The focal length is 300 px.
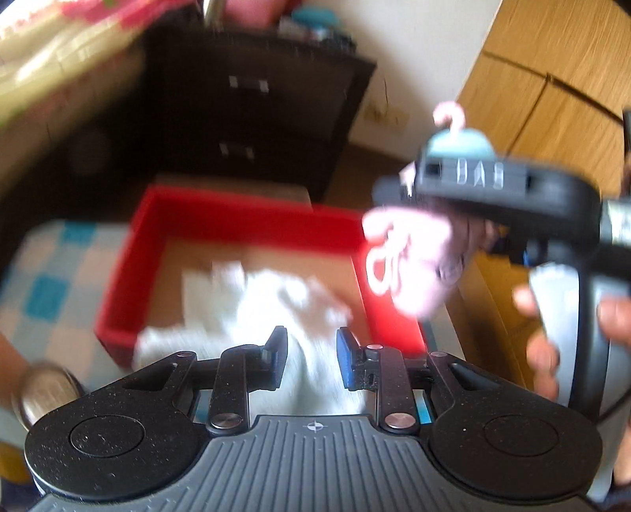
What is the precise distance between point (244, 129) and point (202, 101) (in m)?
0.134

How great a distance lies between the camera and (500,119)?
70.5cm

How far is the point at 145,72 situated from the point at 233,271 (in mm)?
614

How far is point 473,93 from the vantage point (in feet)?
2.721

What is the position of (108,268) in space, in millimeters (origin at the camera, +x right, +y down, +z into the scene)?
(-240, 3, 282)

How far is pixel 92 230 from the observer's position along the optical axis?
305 millimetres

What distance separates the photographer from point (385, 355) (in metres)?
0.093

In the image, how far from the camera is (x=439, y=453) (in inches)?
1.88

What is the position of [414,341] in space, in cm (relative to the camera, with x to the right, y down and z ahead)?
(9.6, 7.2, 26.5)

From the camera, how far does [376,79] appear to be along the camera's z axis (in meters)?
0.920

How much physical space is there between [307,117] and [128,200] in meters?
0.519

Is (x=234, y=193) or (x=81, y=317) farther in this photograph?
(x=234, y=193)

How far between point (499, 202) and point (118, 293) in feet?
0.889

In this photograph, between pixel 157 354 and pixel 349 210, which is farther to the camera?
pixel 349 210

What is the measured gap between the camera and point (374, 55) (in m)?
0.849

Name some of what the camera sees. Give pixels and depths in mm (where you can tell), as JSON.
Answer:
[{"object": "red box", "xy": [130, 276], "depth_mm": 236}, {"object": "drink can", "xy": [43, 388]}, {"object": "white towel", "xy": [284, 299]}, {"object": "dark nightstand", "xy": [252, 118], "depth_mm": 650}, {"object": "blue-and-white checked cloth", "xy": [47, 284]}, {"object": "plush", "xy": [414, 252]}]

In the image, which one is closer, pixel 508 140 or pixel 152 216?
pixel 152 216

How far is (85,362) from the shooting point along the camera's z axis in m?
0.208
